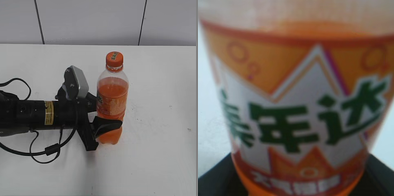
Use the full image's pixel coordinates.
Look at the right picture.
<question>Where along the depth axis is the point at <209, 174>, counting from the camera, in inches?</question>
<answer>3.1</answer>
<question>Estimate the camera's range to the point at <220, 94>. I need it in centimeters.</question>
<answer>27.7</answer>
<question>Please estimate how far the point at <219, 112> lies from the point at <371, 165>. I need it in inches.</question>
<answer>8.3</answer>
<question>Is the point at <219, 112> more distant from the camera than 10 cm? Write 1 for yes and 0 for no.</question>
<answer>1</answer>
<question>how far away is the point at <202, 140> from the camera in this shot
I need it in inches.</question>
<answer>8.7</answer>
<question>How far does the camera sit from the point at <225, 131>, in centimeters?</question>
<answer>23.2</answer>
